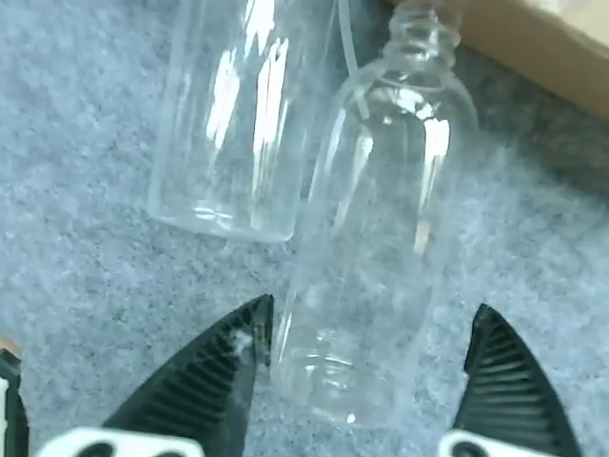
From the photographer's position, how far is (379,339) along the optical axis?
0.146 meters

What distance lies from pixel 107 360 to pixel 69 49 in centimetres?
10.9

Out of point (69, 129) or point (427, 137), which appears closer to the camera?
point (427, 137)

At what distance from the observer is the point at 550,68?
4.66 inches

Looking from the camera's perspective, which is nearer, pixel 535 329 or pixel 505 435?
pixel 505 435

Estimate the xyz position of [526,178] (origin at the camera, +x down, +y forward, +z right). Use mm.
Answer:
(-16, 137, 67)

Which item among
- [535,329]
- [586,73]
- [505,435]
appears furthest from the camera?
[535,329]

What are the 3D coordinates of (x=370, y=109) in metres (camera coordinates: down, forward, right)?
(-0.034, 0.120, 0.016)

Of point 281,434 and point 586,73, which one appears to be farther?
point 281,434

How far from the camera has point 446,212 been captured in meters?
0.140

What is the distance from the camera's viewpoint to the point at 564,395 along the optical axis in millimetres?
142

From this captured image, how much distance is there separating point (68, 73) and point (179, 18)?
0.141 feet

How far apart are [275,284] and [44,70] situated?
0.108 meters

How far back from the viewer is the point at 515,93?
0.135m

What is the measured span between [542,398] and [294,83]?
11.1cm

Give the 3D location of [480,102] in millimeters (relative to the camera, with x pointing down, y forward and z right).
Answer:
(-40, 136, 52)

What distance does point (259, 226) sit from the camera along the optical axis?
0.479 feet

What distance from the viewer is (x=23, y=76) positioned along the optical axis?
0.148 metres

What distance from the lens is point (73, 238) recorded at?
15.3 centimetres

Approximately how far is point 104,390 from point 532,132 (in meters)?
0.171

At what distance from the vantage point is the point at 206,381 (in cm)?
9.0

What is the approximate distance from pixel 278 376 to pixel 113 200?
0.276 feet

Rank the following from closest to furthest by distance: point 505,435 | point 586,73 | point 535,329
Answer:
point 505,435 → point 586,73 → point 535,329
